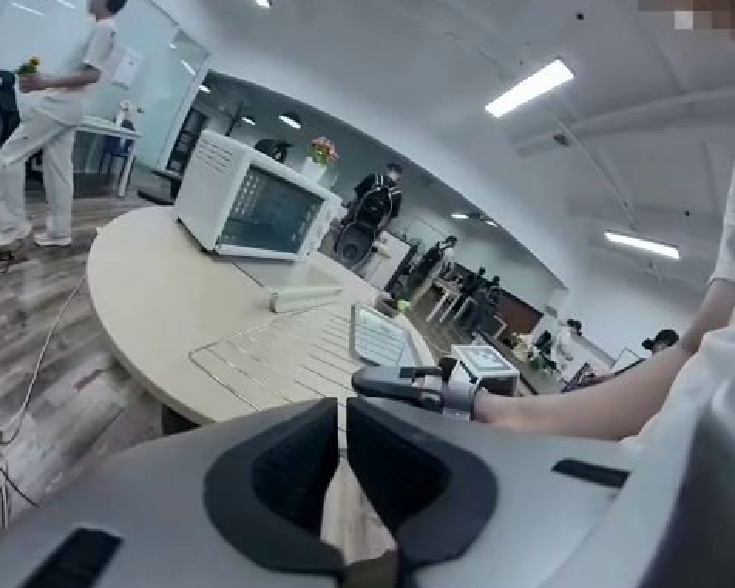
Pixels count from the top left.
Prompt: What distance is the point at (195, 344) from the camera at? Report lengths in m.
Response: 0.27 metres

Prompt: What distance is the point at (485, 150) from the camera at? Report lengths in m.
Response: 3.18 metres

Prompt: What distance is the point at (142, 366) from the camera at? Report lengths in m.
Response: 0.19 metres

Prompt: What distance is the point at (552, 327) from the camera at? Report lengths in m.
Response: 4.30 metres

Prompt: What distance is the point at (504, 158) from the camera at? Report lengths in m.
Response: 3.21 metres

Prompt: What distance is the point at (281, 91) from the camera at? Report lengths in m.
Response: 2.81 metres

